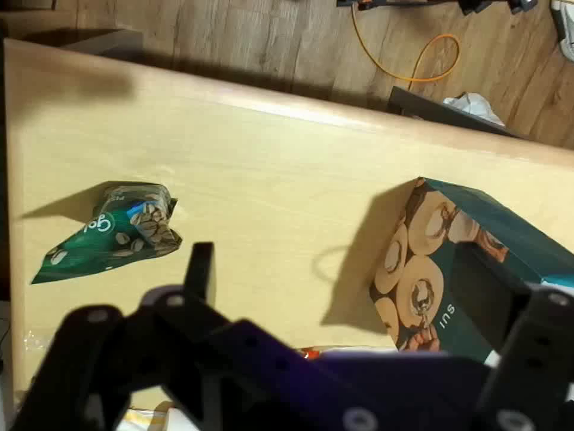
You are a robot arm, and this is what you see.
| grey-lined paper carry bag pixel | Not in this picture |
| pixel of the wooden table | [258, 150] |
